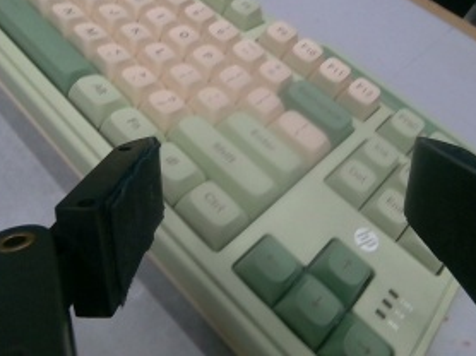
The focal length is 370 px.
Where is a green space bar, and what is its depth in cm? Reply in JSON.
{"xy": [40, 40], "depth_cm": 16.7}
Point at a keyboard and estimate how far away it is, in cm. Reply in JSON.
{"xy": [127, 45], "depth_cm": 18.2}
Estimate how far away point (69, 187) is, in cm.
15.5
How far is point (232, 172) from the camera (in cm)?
14.5
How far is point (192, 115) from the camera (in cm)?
15.8
